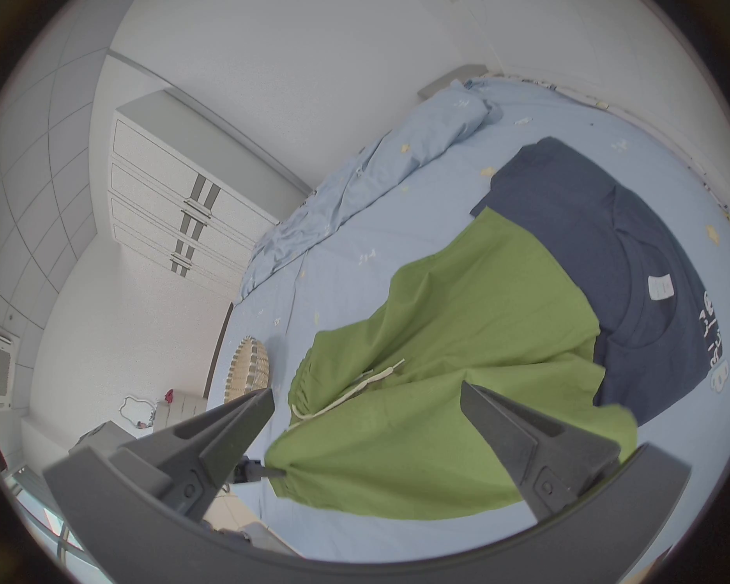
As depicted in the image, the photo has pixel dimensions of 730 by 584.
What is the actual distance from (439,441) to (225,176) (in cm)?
158.9

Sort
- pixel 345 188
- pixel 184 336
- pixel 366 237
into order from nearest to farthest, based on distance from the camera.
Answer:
pixel 366 237 → pixel 345 188 → pixel 184 336

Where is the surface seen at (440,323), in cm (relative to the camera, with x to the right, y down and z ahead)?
(10.9, 4.6, 28.2)

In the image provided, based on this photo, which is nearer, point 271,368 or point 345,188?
point 271,368

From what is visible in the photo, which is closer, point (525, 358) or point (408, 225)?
point (525, 358)

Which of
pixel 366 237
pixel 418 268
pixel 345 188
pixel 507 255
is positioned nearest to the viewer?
pixel 507 255

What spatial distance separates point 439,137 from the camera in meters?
0.453

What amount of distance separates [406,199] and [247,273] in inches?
42.42

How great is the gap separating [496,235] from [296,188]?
67.76 inches

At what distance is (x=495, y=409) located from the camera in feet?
0.201

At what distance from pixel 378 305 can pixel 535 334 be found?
0.265 m

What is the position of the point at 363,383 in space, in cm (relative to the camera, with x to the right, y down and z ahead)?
(-0.2, 13.3, 27.9)

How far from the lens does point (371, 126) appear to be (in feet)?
3.898

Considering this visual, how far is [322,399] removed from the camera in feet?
0.993

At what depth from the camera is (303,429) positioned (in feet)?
0.834

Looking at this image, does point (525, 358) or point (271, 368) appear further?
point (271, 368)

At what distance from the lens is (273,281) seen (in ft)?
2.893

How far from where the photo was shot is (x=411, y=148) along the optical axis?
0.493 m

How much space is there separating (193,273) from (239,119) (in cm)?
156.7

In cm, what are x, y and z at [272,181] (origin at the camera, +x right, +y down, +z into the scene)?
(-72.1, -86.1, 136.4)

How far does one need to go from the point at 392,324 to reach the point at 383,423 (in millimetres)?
128

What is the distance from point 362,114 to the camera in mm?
1114

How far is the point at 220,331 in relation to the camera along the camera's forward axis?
230.9 cm
